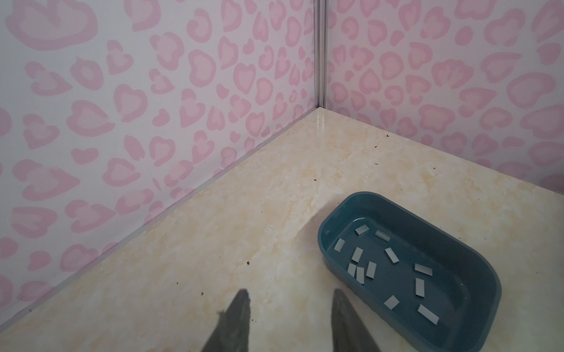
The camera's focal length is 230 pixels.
The range from the camera to the surface at (439,72) is 56cm.
The camera is separated from the surface at (242,58) by 57cm.
From the look of it, the surface at (401,56) is 60cm from the camera.
From where the picture was taken, the surface at (257,5) is about 54cm away.
The surface at (311,118) has a depth from the camera of 78cm.
From the lens, the surface at (204,108) is about 55cm away.
The surface at (425,0) has a depth from the camera of 51cm.
